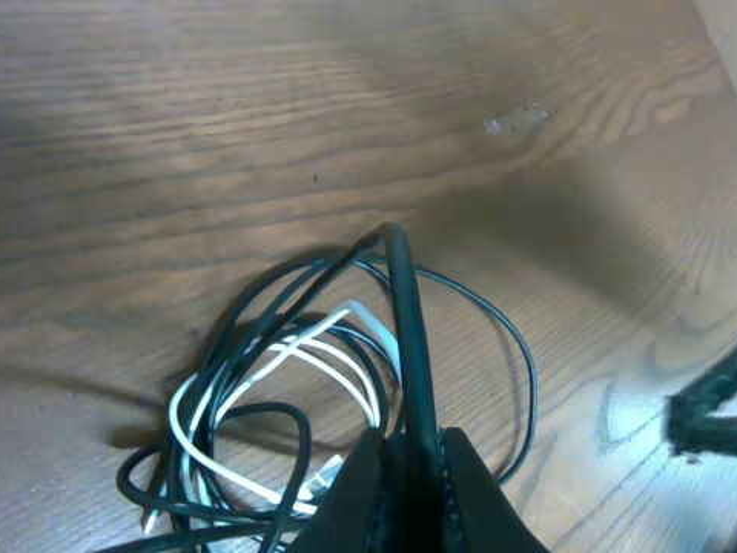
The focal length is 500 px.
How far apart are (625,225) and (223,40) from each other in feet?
1.213

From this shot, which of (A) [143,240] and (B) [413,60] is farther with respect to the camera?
(B) [413,60]

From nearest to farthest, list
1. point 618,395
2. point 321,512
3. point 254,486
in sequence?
point 321,512, point 254,486, point 618,395

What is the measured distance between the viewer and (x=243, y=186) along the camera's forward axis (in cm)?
27.8

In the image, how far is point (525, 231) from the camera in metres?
0.379

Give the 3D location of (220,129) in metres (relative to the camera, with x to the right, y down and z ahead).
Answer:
(-0.080, -0.080, 0.281)

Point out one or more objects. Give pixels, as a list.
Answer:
- black cable [406, 324]

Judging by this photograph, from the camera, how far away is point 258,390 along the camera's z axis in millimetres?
254

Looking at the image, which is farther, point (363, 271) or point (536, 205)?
point (536, 205)

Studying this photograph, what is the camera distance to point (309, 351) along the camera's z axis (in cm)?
27.2

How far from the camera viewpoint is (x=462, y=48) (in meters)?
0.399

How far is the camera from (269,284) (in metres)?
0.271

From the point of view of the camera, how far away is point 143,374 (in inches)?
9.16

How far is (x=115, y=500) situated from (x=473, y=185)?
0.935 feet

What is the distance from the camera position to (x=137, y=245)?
24.6 centimetres

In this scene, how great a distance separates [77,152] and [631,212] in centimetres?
44.5

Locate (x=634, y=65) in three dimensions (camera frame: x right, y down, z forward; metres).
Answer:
(0.303, -0.241, 0.539)

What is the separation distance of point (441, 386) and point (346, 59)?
0.734 feet
